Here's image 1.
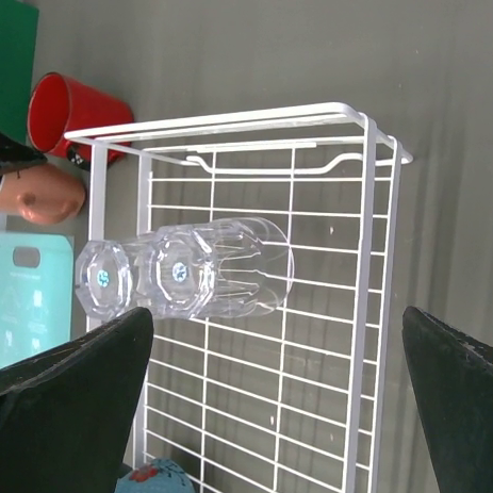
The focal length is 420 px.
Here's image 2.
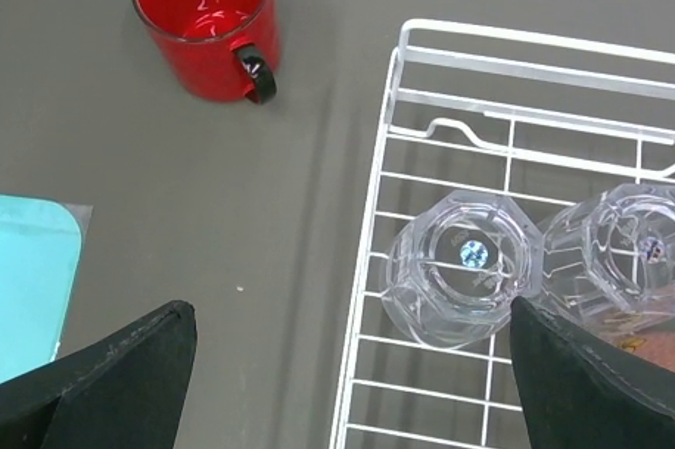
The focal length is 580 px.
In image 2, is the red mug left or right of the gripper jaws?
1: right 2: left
2: left
